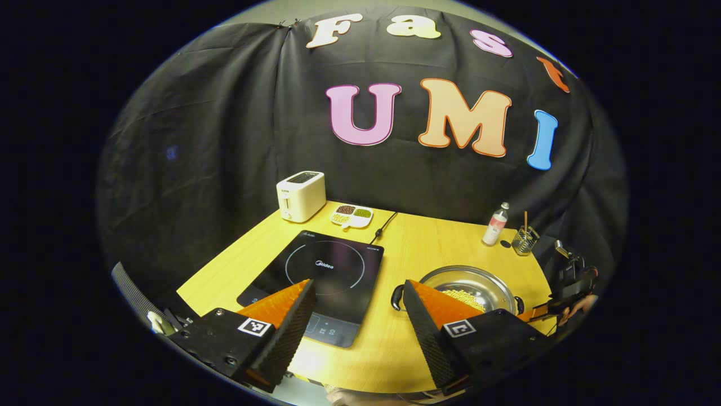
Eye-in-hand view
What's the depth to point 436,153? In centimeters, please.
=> 57.9 cm
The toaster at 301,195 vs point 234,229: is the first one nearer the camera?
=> yes
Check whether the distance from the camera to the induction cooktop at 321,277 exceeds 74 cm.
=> no
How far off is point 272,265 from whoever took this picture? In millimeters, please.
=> 383 mm
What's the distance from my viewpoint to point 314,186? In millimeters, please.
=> 672 mm
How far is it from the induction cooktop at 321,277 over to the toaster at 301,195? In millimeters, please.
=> 341 mm
